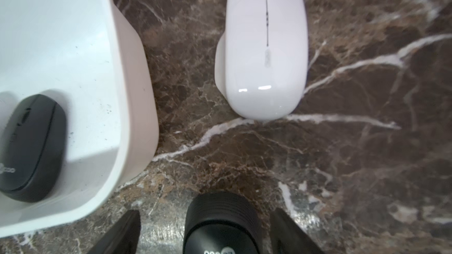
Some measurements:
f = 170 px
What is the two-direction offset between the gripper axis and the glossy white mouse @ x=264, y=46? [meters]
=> 0.041m to the right; 0.078m up.
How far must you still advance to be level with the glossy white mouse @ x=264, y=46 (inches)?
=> 2.5in.
